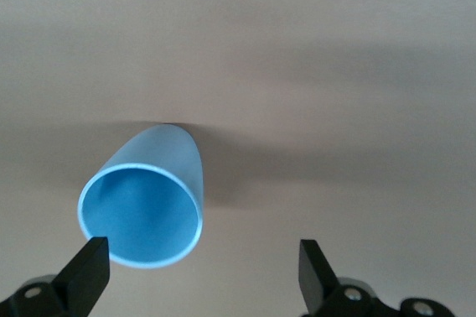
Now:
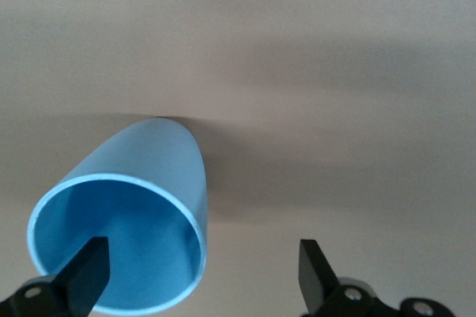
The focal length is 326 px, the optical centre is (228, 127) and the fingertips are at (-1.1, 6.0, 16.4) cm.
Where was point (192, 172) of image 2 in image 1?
[193, 164]
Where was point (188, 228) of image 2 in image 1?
[189, 202]
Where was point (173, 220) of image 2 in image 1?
[179, 196]
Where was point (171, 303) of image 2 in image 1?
[176, 256]
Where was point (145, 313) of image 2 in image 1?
[157, 266]
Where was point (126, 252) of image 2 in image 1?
[142, 224]
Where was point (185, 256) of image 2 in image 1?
[186, 223]
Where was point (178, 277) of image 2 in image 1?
[180, 239]
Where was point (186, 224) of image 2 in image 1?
[187, 198]
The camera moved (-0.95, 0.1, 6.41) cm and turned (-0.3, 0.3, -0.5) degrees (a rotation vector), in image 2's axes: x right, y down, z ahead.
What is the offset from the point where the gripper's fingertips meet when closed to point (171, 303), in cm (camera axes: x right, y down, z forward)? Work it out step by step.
Same point in image 1: (176, 256)
Lens distortion: small
Without the rotation = (176, 256) rotated by (0.3, -0.3, 0.5) degrees = (173, 254)
Shift in y = 254 - 303 = -49 px
Pixels from centre = 254 - 127 = 127 px
Depth = (focal length * move down - pixels from centre * move ahead) / shift = (326 * 0.1 - 127 * 6.41) / (-49) = (32.6 - 814.07) / (-49) = -781.47 / (-49) = 15.9 cm
Right of the camera = (x - centre x) * depth / focal length = (171 - 228) * 15.9 / 326 = -2.8 cm
Down from the camera = (y - centre y) * depth / focal length = (303 - 127) * 15.9 / 326 = 8.6 cm
Offset = (right, down, depth) - fingertips = (-2.8, 8.6, 15.9) - (-1.1, 6.0, 16.4) = (-1.7, 2.6, -0.5) cm
Would the fingertips close on that exact spot? no
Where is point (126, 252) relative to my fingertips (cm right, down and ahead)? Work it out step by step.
Same point in image 1: (142, 224)
Lens distortion: small
Without the rotation = (142, 224) rotated by (0.3, -0.3, 0.5) degrees = (139, 222)
Shift in y = 222 - 252 = -30 px
Pixels from centre = 222 - 127 = 95 px
Depth = (focal length * move down - pixels from centre * move ahead) / shift = (326 * 0.1 - 95 * 6.41) / (-30) = (32.6 - 608.95) / (-30) = -576.35 / (-30) = 19.2 cm
Right of the camera = (x - centre x) * depth / focal length = (126 - 228) * 19.2 / 326 = -6.0 cm
Down from the camera = (y - centre y) * depth / focal length = (252 - 127) * 19.2 / 326 = 7.4 cm
Offset = (right, down, depth) - fingertips = (-6.0, 7.4, 19.2) - (-1.1, 6.0, 16.4) = (-4.9, 1.4, 2.8) cm
Would the fingertips close on that exact spot? no
